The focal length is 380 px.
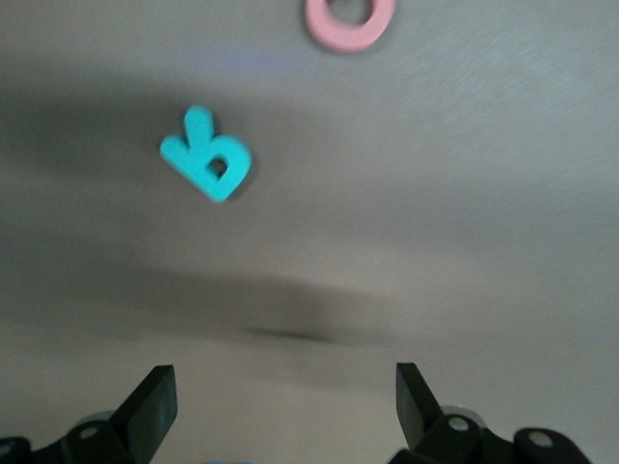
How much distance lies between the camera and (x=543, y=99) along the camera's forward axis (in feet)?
0.508

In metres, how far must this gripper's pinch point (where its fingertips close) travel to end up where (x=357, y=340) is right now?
0.047

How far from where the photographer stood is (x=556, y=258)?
0.180 m

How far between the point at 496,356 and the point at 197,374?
0.162 m

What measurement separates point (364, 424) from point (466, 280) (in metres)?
0.105

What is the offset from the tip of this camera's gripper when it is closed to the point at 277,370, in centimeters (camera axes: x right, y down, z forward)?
(-0.8, 1.5, 3.9)

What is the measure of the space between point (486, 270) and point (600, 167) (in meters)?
0.066

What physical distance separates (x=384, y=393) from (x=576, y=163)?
150 millimetres

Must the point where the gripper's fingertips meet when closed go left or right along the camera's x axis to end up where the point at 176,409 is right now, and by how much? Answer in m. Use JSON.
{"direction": "left", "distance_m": 0.044}

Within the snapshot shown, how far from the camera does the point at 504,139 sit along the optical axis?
0.161 metres

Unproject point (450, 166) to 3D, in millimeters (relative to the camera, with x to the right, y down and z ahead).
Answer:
(61, -30, 165)

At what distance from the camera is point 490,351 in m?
0.199

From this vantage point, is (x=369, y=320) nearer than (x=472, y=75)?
No

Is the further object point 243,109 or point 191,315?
point 191,315

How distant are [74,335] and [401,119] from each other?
0.641ft

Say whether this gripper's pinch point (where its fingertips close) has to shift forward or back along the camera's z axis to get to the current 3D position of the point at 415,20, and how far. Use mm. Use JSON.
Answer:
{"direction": "back", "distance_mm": 19}

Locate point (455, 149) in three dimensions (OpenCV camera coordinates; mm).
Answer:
(62, -37, 162)

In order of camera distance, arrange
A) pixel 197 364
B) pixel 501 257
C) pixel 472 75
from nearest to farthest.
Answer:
pixel 472 75, pixel 501 257, pixel 197 364

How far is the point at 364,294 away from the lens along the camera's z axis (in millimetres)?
187

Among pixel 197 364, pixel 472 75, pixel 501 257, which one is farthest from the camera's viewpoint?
pixel 197 364

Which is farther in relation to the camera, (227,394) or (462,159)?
(227,394)

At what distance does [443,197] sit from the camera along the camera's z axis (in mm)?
169

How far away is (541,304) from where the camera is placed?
0.189 metres

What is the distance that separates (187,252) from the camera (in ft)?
0.586

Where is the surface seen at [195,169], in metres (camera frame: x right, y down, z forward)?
(-0.049, -0.027, 0.157)

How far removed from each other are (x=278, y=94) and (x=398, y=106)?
5.1cm

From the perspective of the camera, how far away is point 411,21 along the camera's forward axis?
0.145m
